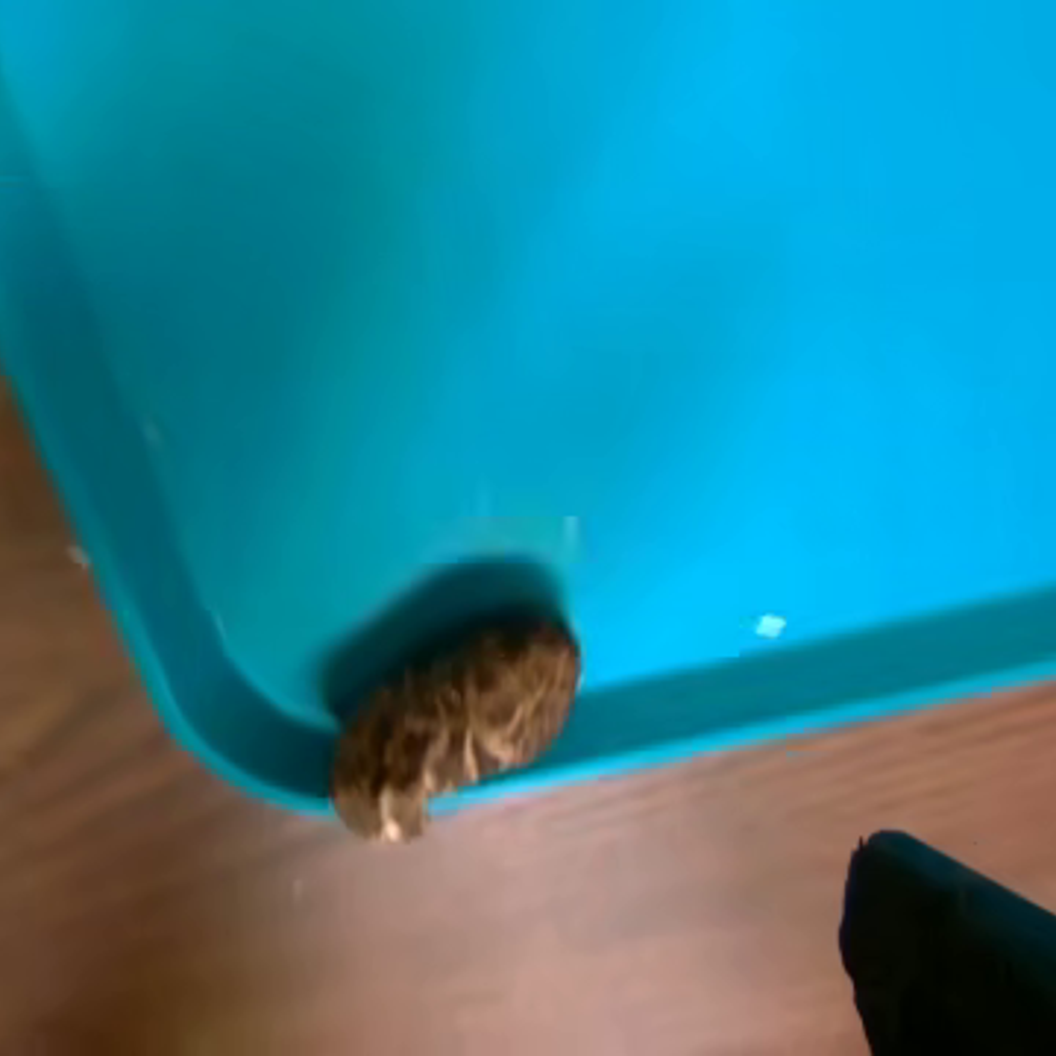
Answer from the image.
(1) Not the length, the width: how wide is the brown scrap? If it isn't there, say "can't see it".
Solution: 1.1 inches
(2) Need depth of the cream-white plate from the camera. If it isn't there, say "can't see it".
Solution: can't see it
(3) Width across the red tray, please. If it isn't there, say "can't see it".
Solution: can't see it
